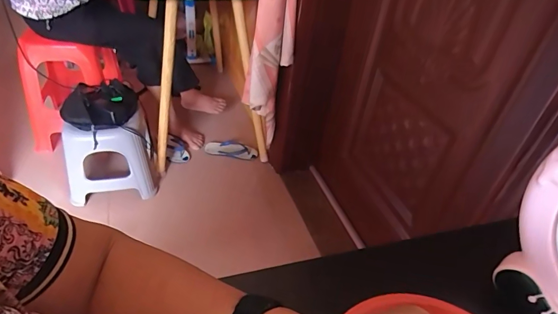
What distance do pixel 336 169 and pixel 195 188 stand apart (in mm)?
625

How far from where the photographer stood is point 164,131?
5.112 ft

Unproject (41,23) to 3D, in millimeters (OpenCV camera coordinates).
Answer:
(-845, -474, 1297)

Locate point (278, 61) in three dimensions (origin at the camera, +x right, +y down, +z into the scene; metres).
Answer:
(-0.002, -0.337, 1.311)

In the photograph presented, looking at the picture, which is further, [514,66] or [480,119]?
[480,119]

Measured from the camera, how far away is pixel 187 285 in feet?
0.979

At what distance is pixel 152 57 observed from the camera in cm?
146.0

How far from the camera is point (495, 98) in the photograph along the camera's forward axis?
797 millimetres

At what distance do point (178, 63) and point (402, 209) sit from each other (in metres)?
1.175

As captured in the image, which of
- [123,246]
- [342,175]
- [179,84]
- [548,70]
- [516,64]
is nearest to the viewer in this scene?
[123,246]

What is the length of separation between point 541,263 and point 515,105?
490 millimetres

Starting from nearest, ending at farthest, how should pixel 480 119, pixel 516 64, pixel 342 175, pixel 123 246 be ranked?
pixel 123 246, pixel 516 64, pixel 480 119, pixel 342 175

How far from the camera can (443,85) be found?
36.42 inches

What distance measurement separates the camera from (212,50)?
233.4 centimetres

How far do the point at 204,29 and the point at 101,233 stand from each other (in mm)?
2245

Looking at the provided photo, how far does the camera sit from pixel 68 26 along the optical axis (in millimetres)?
1350

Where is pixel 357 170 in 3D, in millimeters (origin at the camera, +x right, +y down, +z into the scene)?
(295, 51, 1403)

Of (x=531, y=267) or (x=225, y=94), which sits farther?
(x=225, y=94)

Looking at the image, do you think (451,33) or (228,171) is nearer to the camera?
(451,33)

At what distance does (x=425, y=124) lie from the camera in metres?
1.010

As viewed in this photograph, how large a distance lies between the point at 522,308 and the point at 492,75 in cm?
58.6

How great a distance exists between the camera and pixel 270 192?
1605mm

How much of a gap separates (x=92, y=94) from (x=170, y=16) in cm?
39.9
